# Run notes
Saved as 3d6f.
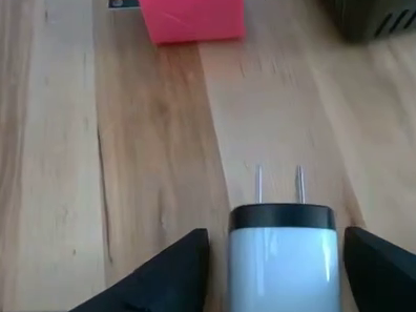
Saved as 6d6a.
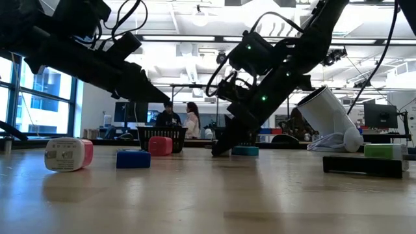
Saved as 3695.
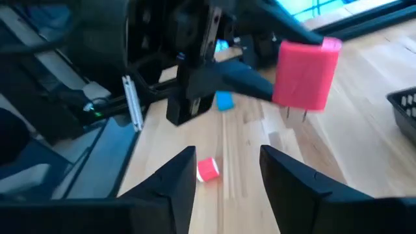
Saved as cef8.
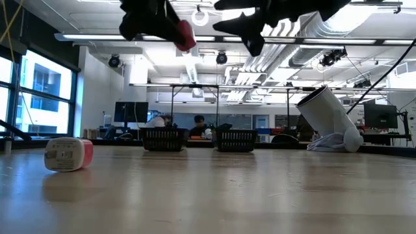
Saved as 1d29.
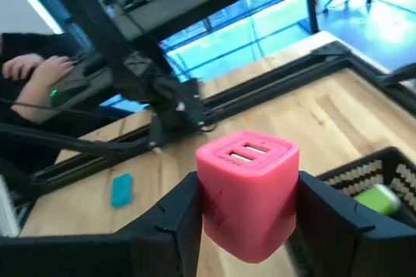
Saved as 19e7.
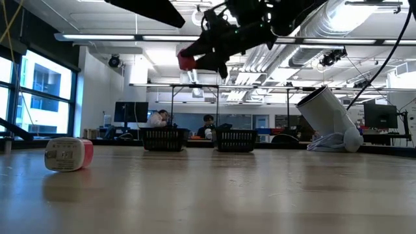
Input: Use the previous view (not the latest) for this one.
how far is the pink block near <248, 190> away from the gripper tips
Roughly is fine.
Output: 3 cm
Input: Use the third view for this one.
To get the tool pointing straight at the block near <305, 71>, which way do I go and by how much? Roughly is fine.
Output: right 4 cm and up 4 cm
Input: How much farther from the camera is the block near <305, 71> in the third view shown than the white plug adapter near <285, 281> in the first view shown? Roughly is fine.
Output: 4 cm
